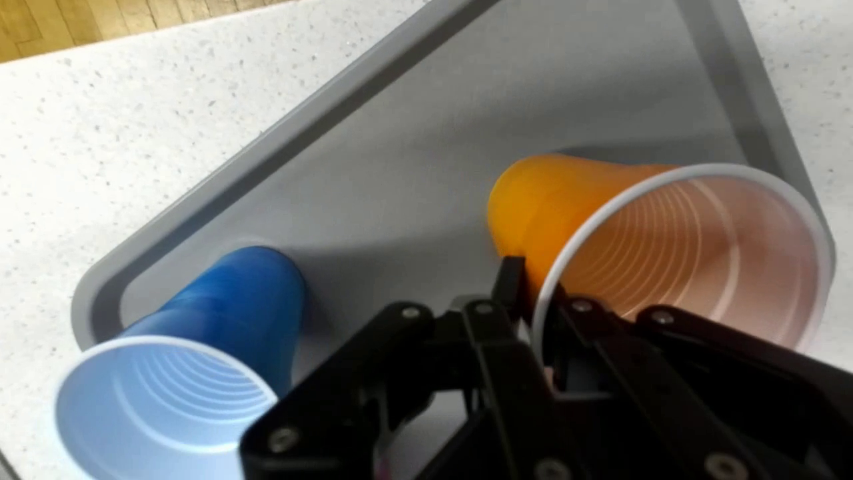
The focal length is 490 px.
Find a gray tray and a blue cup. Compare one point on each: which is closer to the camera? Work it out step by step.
Gray tray: pixel (620, 81), depth ≈ 26.9 cm
Blue cup: pixel (167, 389), depth ≈ 23.8 cm
Compare the depths: 23.8 < 26.9
Closer to the camera: blue cup
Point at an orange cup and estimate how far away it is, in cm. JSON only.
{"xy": [697, 237], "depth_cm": 19.7}
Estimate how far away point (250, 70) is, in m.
0.258
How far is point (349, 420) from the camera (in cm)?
8.9
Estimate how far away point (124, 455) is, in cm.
21.6
